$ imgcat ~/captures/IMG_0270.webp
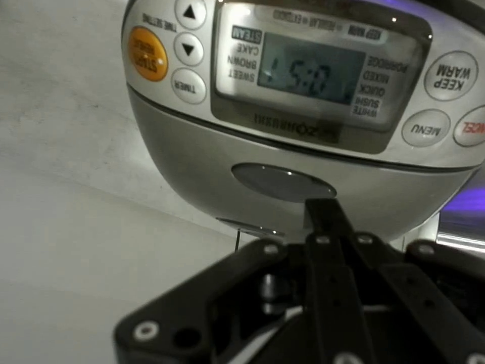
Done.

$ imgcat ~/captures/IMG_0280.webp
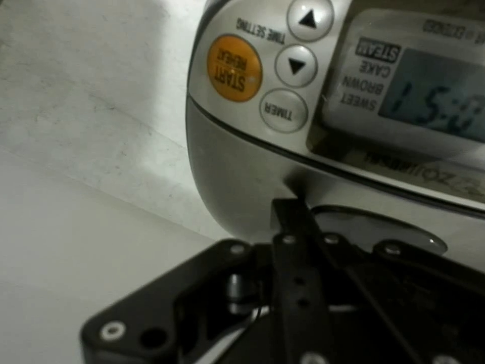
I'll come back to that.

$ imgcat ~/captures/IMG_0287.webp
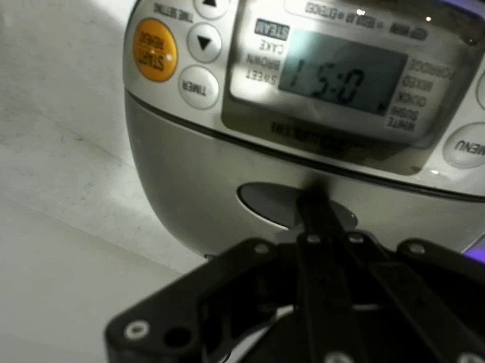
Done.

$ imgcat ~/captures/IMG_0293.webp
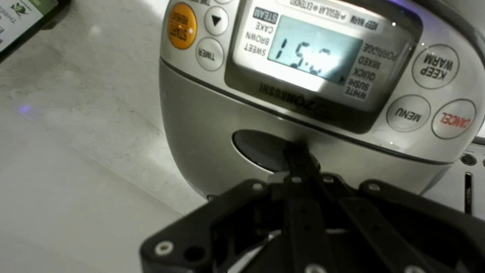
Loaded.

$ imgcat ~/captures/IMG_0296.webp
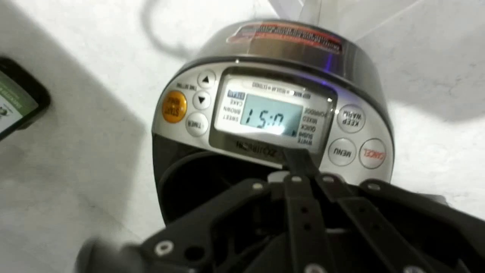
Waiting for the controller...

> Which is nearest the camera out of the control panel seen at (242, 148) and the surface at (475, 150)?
control panel seen at (242, 148)
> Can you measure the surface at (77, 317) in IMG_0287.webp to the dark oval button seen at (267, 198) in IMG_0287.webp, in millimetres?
606
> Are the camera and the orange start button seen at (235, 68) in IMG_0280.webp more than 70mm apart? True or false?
true
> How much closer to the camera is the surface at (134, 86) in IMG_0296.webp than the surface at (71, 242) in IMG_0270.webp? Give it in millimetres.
251
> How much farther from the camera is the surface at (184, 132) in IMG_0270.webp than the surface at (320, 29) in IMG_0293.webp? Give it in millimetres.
61
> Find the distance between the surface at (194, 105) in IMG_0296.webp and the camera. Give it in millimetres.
203
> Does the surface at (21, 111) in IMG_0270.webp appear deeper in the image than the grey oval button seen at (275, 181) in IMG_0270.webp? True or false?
true
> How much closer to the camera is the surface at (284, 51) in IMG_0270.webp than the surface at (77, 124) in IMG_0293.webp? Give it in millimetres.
496
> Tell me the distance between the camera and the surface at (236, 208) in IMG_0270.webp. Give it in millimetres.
243
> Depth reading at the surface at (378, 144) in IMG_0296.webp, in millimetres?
191
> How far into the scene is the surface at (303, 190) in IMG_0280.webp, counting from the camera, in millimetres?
165
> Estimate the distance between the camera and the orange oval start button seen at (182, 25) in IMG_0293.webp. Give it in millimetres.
161
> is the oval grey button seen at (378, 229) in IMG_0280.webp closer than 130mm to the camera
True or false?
false
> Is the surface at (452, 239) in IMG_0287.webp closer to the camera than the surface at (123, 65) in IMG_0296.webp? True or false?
true
